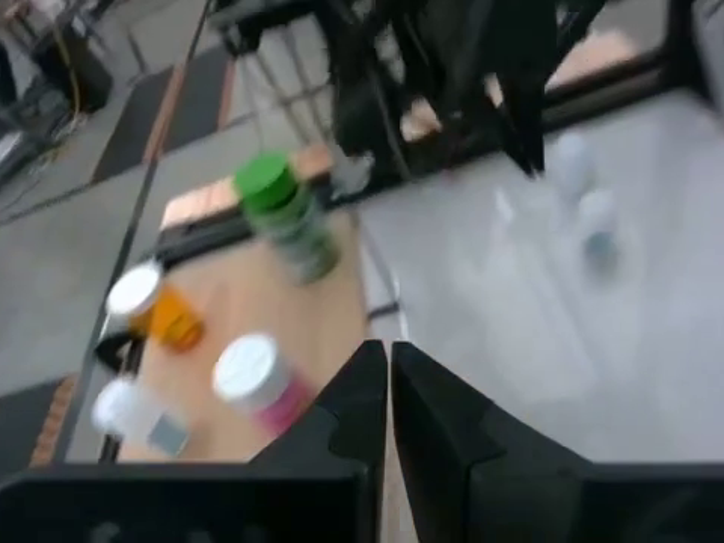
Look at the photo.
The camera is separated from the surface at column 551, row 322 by 45.8cm.
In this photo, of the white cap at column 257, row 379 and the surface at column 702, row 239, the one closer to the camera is the white cap at column 257, row 379.
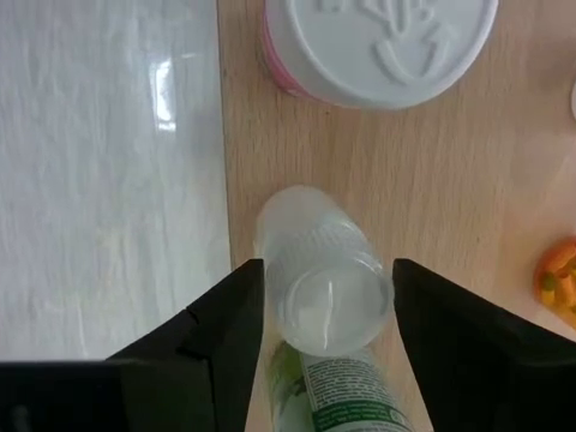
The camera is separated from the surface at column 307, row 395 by 13.4cm.
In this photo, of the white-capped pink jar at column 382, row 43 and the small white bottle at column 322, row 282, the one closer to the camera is the white-capped pink jar.
